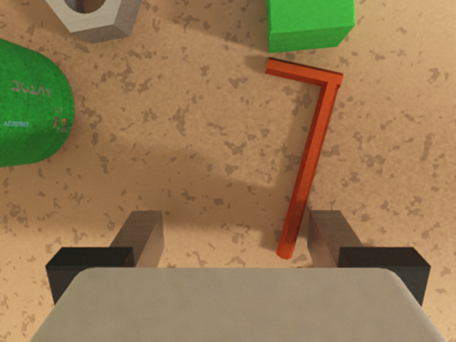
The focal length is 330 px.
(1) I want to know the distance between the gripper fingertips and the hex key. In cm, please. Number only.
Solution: 4.9
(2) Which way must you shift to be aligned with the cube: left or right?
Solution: right
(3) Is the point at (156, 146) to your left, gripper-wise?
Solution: yes
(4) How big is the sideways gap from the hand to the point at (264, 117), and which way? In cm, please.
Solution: 1.3 right
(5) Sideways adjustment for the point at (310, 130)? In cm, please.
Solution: 3.2 right
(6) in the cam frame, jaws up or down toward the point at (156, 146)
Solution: up
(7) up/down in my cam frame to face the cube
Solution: up
